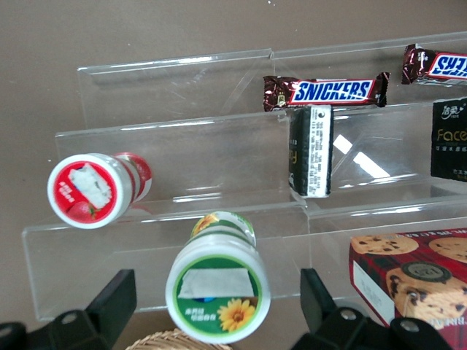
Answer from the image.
The remaining forward travel before the fingers are even with the red-lidded bottle located at (90, 187) is 4.8 centimeters.
Compared with the jaws, the red-lidded bottle located at (90, 187) is off to the left.
The green gum located at (217, 285) is located 1.3 centimeters from the end effector's fingertips.
